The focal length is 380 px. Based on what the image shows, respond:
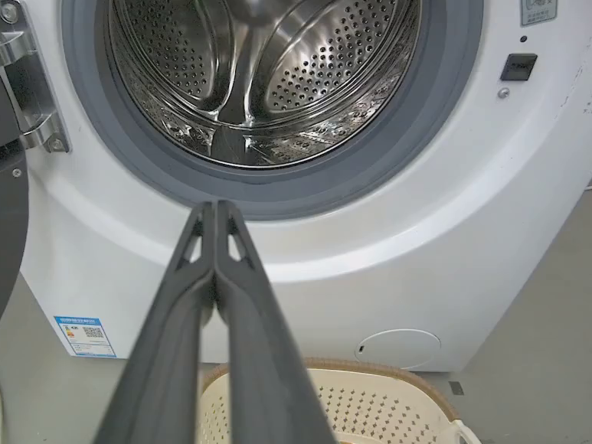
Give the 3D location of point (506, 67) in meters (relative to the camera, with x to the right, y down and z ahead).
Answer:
(0.168, -0.125, 0.324)

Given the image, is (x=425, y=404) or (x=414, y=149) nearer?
(x=414, y=149)

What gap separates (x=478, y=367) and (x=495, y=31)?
0.54 m

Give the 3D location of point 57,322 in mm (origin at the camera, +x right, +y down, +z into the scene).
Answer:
(-348, 151, 506)

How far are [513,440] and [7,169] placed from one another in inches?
28.00

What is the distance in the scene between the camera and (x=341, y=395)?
0.50 meters

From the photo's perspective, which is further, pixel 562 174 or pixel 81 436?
pixel 81 436

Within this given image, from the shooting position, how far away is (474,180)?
0.40 meters

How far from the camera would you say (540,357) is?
691 millimetres

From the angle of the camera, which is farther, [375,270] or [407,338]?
[407,338]

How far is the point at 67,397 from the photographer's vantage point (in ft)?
1.80

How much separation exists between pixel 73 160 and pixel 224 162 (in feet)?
0.59

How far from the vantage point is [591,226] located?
0.94m

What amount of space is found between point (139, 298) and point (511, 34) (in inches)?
18.78

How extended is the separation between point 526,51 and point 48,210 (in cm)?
46.8

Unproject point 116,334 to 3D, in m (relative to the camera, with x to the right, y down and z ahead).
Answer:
(-0.264, 0.168, 0.528)

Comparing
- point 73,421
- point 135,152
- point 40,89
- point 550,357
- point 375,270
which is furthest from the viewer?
point 550,357

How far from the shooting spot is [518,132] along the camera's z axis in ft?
1.19

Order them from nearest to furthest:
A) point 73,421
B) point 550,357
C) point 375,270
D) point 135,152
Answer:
1. point 135,152
2. point 375,270
3. point 73,421
4. point 550,357

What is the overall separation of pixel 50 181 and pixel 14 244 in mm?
78

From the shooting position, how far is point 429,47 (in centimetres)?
32.9

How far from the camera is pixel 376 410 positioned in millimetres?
517

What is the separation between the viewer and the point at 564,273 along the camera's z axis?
82.8 cm
